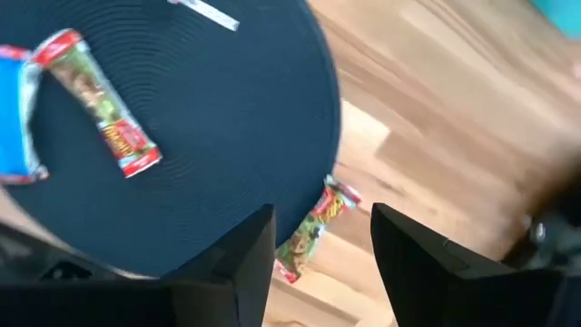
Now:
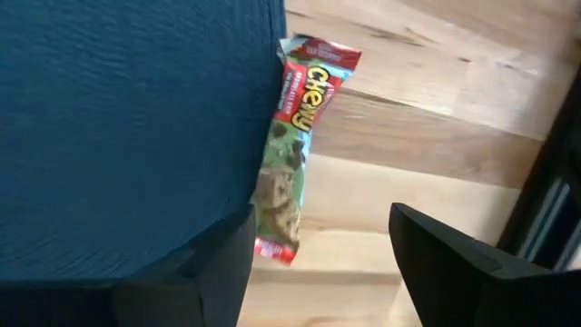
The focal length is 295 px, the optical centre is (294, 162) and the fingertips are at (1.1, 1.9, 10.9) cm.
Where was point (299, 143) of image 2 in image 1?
[317, 228]
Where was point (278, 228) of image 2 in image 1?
[293, 263]
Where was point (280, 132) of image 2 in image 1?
[311, 219]
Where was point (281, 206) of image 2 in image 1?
[298, 253]
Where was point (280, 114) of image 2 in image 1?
[313, 212]
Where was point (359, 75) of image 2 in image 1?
[359, 207]
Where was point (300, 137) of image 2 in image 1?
[319, 226]
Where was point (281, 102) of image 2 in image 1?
[317, 205]
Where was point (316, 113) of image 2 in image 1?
[331, 218]
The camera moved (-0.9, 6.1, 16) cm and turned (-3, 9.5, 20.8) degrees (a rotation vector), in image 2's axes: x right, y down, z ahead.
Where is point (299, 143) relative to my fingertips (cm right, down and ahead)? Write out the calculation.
Match in image 1: (317, 228)
Lens distortion: small
With the camera's turn undone = (317, 228) rotated by (3, -9.5, -20.8) degrees = (288, 208)
Parallax in y = 208 - 143 = 65 px
Pixels from centre = 208 - 162 = 46 px
Depth = (focal length · move down - pixels from centre · move ahead) / parallax = (295 · 6.1 - 46 · 16) / 65 = (1799.5 - 736) / 65 = 1063.5 / 65 = 16.4 cm
Right of the camera = (x - centre x) · depth / focal length = (299 - 294) · 16.4 / 295 = 0.3 cm
Down from the camera = (y - centre y) · depth / focal length = (143 - 162) · 16.4 / 295 = -1.1 cm
Offset = (right, down, depth) - fingertips = (0.3, -1.1, 16.4) - (1.1, 1.9, 10.9) = (-0.8, -3.0, 5.5) cm
Between the fingers? no
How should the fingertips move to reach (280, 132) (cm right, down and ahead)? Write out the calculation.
Match in image 1: (311, 219)
Lens distortion: small
With the camera's turn undone = (311, 219) rotated by (3, -9.5, -20.8) degrees = (279, 202)
Parallax in y = 202 - 132 = 70 px
Pixels from centre = 202 - 162 = 40 px
Depth = (focal length · move down - pixels from centre · move ahead) / parallax = (295 · 6.1 - 40 · 16) / 70 = (1799.5 - 640) / 70 = 1159.5 / 70 = 16.6 cm
Right of the camera = (x - centre x) · depth / focal length = (280 - 294) · 16.6 / 295 = -0.8 cm
Down from the camera = (y - centre y) · depth / focal length = (132 - 162) · 16.6 / 295 = -1.7 cm
Offset = (right, down, depth) - fingertips = (-0.8, -1.7, 16.6) - (1.1, 1.9, 10.9) = (-1.9, -3.6, 5.7) cm
Between the fingers? no
